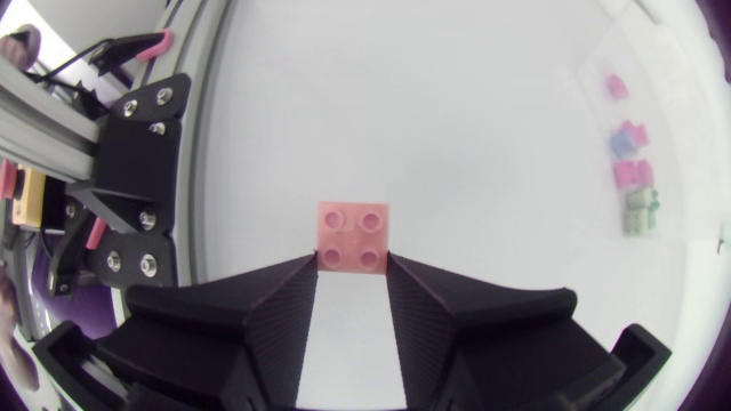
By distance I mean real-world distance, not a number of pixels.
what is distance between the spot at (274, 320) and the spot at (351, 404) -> 161 millimeters
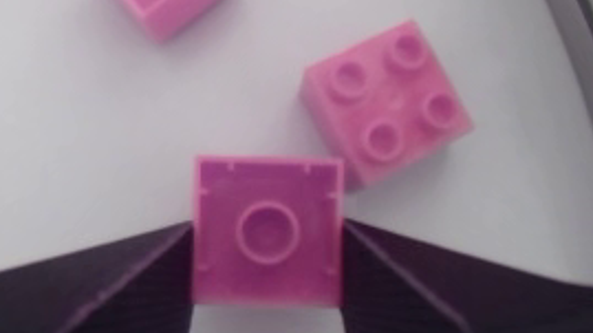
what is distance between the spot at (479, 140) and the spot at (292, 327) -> 73 millimeters
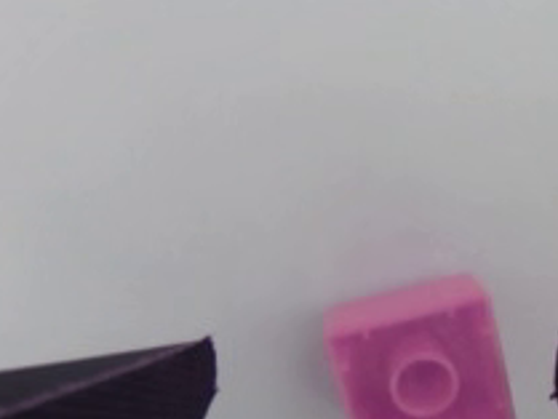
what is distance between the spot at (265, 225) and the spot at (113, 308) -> 42 millimeters
